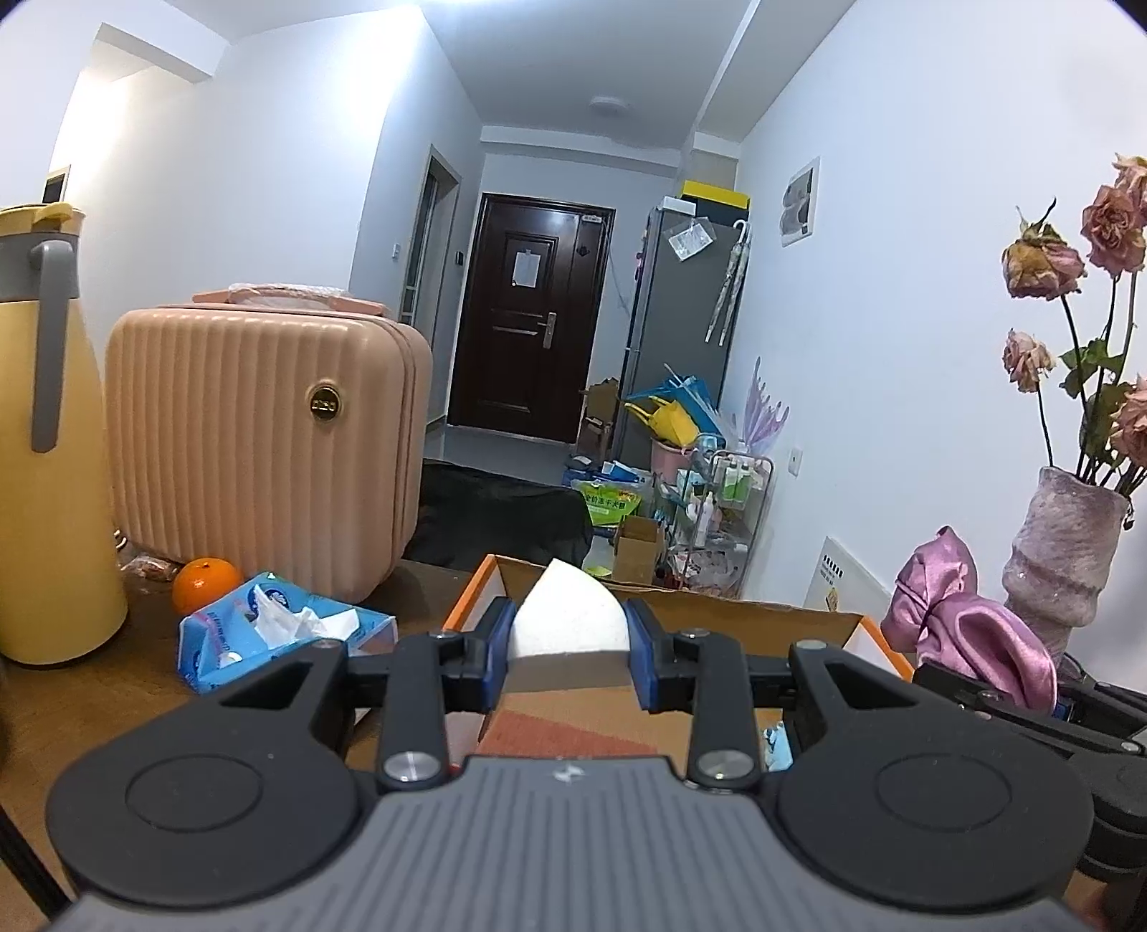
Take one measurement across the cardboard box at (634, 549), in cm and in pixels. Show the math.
Actual span ~ 18.9 cm
Edges: (615, 547), (662, 553)
Span in pixels = sqrt((662 - 615)**2 + (553 - 547)**2) = 47 px
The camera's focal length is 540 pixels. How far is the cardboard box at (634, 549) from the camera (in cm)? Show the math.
Distance = focal length * actual span / span in pixels = 540 * 18.9 / 47 = 217.1 cm
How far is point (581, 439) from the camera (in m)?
4.31
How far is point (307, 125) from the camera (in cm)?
210.8
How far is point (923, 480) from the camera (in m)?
0.99
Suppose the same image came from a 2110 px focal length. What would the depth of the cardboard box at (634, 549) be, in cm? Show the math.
Distance = focal length * actual span / span in pixels = 2110 * 18.9 / 47 = 848.5 cm
